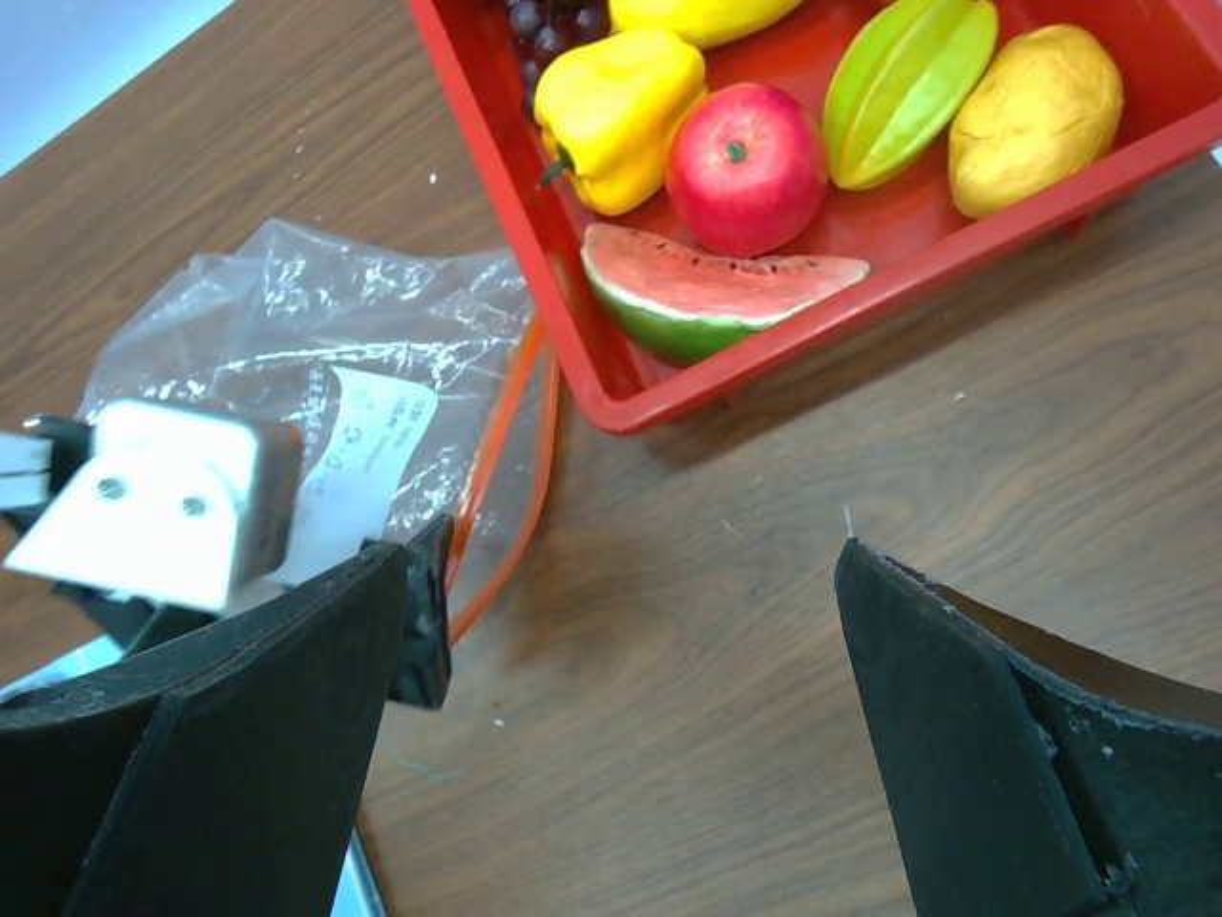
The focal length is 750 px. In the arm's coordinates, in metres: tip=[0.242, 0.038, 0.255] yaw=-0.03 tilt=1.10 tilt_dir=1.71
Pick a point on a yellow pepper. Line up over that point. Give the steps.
Yellow pepper: pixel (615, 111)
Spot straight below the gripper: (775, 595)
Error right in the image ≈ -0.056 m
Error up in the image ≈ 0.222 m
Image right, in the arm's axes = (cos(yaw), sin(yaw)) = (cos(-0.03), sin(-0.03)) = (1.000, -0.030)
Image up, in the arm's axes = (-sin(yaw), cos(yaw)) = (0.030, 1.000)
Move = error right × image right + error up × image up = -0.056 × (1.000, -0.030) + 0.222 × (0.030, 1.000) = (-0.049, 0.224) m
New position = tip + move = (0.242, 0.038) + (-0.049, 0.224) = (0.193, 0.262) m
Length of the move = √((-0.049)² + 0.224²) = 0.229 m
Lined up before moving (within 0.02 m)? 0.229 ≥ 0.02, so no
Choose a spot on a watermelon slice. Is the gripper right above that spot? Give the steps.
Watermelon slice: pixel (716, 287)
Spot straight below the gripper: (775, 595)
Error right in the image ≈ -0.017 m
Error up in the image ≈ 0.147 m
Image right, in the arm's axes = (cos(yaw), sin(yaw)) = (cos(-0.03), sin(-0.03)) = (1.000, -0.030)
Image up, in the arm's axes = (-sin(yaw), cos(yaw)) = (0.030, 1.000)
Move = error right × image right + error up × image up = -0.017 × (1.000, -0.030) + 0.147 × (0.030, 1.000) = (-0.013, 0.148) m
New position = tip + move = (0.242, 0.038) + (-0.013, 0.148) = (0.229, 0.186) m
Length of the move = √((-0.013)² + 0.148²) = 0.149 m
Lined up (within 0.02 m)? 0.149 ≥ 0.02, so no
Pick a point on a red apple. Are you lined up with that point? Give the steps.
Red apple: pixel (745, 167)
Spot straight below the gripper: (775, 595)
Error right in the image ≈ 0.004 m
Error up in the image ≈ 0.184 m
Image right, in the arm's axes = (cos(yaw), sin(yaw)) = (cos(-0.03), sin(-0.03)) = (1.000, -0.030)
Image up, in the arm's axes = (-sin(yaw), cos(yaw)) = (0.030, 1.000)
Move = error right × image right + error up × image up = 0.004 × (1.000, -0.030) + 0.184 × (0.030, 1.000) = (0.010, 0.184) m
New position = tip + move = (0.242, 0.038) + (0.010, 0.184) = (0.252, 0.222) m
Length of the move = √(0.010² + 0.184²) = 0.184 m
Lined up (within 0.02 m)? 0.184 ≥ 0.02, so no
